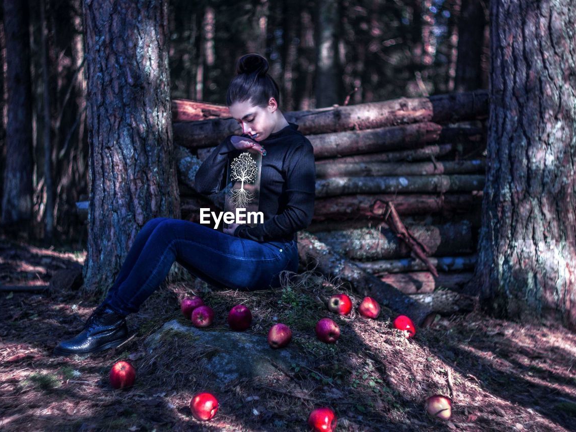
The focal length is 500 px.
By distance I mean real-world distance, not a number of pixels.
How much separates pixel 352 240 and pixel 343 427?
3.38 meters

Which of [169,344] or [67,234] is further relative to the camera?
[67,234]

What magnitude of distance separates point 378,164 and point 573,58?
2.41 m

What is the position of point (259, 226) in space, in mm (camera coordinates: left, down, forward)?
(218, 78, 3845)

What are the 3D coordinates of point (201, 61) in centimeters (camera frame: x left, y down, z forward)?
(286, -509, 1646)

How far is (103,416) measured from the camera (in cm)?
285

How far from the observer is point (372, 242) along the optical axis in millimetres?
6197

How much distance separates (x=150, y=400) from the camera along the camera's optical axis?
306cm

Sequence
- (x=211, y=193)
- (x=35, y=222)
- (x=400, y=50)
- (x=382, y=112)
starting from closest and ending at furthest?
(x=211, y=193) → (x=382, y=112) → (x=35, y=222) → (x=400, y=50)

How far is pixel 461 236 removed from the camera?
21.4 ft

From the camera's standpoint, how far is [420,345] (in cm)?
412

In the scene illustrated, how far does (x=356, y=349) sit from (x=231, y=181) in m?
1.62

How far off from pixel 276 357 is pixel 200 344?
0.54 meters

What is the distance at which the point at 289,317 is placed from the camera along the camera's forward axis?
3930mm

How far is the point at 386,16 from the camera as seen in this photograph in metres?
17.7

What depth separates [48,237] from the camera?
933cm

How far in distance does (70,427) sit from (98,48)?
3590 mm

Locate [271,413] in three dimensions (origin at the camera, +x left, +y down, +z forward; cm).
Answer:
(10, 118, 299)

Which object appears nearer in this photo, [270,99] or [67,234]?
[270,99]

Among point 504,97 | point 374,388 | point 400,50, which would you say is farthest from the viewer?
point 400,50

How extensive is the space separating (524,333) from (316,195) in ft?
8.80

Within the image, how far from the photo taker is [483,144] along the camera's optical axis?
22.8 ft

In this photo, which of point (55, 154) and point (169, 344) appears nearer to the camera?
point (169, 344)
